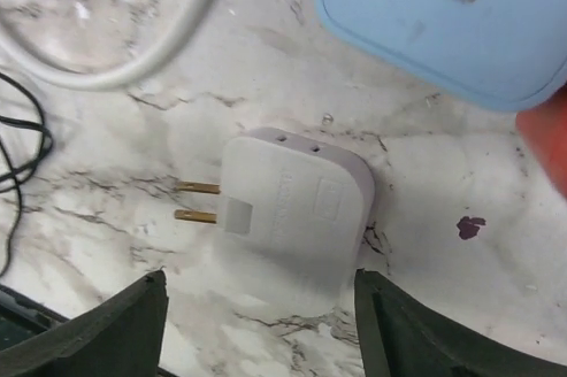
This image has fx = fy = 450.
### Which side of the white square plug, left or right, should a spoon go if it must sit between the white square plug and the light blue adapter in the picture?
right

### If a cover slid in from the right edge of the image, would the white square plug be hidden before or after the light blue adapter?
after

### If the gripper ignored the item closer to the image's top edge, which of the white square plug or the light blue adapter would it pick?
the white square plug

